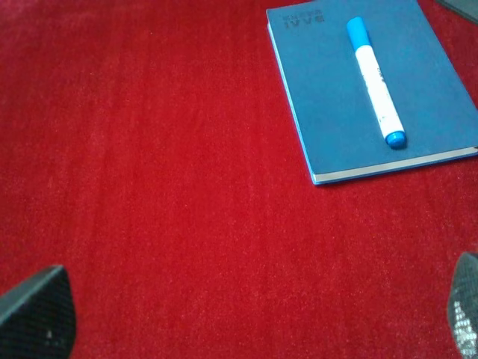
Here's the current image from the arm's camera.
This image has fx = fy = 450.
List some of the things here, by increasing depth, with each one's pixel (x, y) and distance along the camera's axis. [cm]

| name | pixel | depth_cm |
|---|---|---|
| blue and white marker | [392, 130] | 37.5 |
| blue notebook | [337, 129] | 39.6 |

